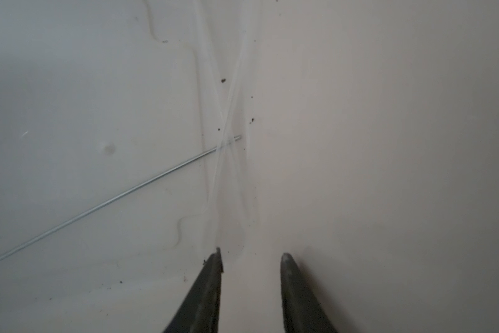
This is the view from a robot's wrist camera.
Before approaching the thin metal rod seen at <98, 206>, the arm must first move 85 mm left and 6 mm up.
